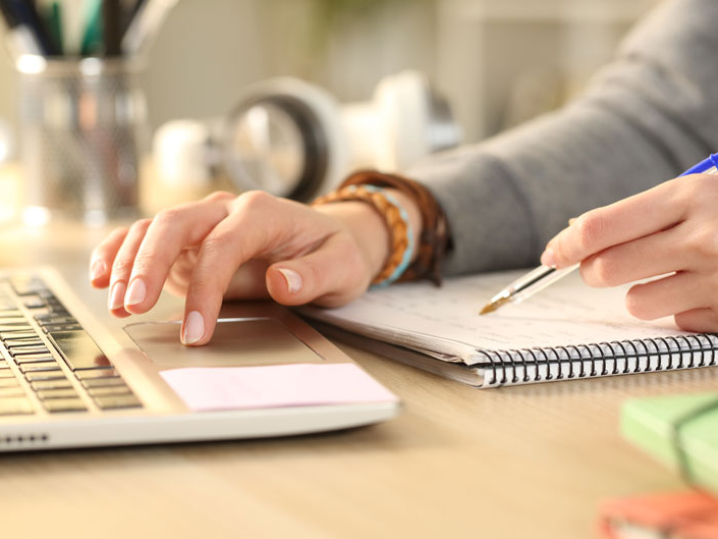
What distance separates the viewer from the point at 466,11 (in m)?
3.25

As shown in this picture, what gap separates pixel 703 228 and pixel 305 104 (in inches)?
26.3

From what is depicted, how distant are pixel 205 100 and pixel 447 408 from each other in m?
3.01

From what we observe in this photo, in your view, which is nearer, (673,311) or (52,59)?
(673,311)

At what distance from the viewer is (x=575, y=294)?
25.4 inches

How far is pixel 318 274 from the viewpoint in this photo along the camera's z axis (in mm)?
580

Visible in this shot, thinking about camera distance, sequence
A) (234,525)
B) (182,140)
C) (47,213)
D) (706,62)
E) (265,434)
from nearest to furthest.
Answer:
(234,525), (265,434), (706,62), (47,213), (182,140)

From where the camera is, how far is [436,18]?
354cm

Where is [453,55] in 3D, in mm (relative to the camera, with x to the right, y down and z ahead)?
(325, -734, 3392)

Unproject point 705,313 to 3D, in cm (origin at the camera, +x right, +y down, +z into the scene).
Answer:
(19, 2, 53)

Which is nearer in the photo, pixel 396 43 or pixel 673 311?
pixel 673 311

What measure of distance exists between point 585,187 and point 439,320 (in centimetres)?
29

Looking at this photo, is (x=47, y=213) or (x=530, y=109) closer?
(x=47, y=213)

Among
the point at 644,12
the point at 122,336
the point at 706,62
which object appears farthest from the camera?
the point at 644,12

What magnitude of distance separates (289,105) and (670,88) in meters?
0.42

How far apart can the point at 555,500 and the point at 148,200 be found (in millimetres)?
962

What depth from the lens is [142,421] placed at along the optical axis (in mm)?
387

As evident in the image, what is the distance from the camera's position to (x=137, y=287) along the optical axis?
20.7 inches

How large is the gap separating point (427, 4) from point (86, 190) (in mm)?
2638

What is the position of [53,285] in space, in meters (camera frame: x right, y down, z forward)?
(-0.21, 0.01, 0.67)

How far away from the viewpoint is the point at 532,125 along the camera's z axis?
2.92ft

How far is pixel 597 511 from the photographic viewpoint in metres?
0.34

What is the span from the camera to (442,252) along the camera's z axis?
716mm
